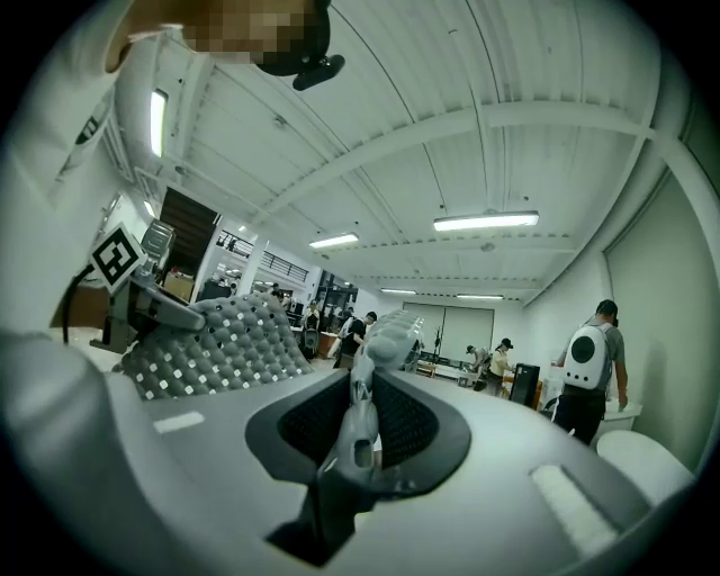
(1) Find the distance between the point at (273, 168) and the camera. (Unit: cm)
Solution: 183.1 centimetres
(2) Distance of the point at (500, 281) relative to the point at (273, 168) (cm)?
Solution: 469.2 centimetres
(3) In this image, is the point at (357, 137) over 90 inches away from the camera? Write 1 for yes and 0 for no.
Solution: 0
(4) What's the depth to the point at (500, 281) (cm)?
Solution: 318.8 centimetres
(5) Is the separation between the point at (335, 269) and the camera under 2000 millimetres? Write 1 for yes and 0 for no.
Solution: 0
